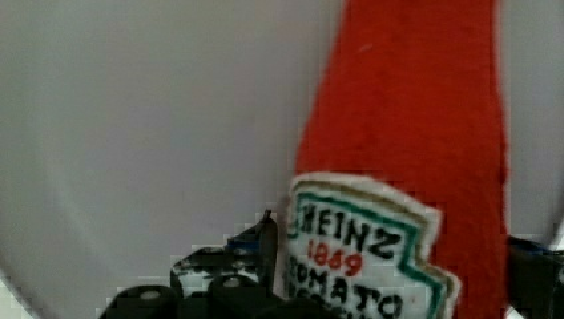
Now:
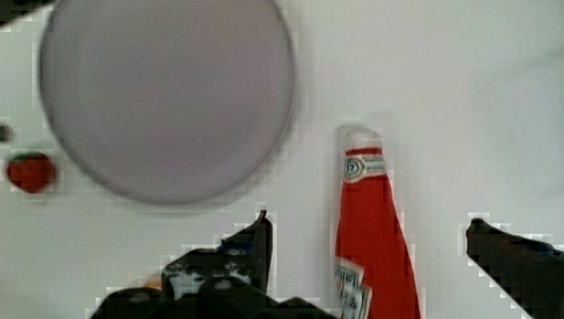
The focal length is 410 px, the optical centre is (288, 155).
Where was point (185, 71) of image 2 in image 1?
out of view
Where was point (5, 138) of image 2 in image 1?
out of view
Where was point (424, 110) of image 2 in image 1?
out of view
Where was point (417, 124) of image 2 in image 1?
out of view
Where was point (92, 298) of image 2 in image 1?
out of view
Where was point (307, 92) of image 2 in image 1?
out of view
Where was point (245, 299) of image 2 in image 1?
on the gripper
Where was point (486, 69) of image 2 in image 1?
out of view
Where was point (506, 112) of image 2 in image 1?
out of view
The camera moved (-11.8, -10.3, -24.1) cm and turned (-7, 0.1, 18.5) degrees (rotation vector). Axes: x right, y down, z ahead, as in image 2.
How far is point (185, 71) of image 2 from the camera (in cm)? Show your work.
Same point in image 1: out of view, so can't triangulate
Depth ≈ 35.6 cm
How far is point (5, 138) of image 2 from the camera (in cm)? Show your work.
Same point in image 1: out of view, so can't triangulate
Depth ≈ 37.0 cm
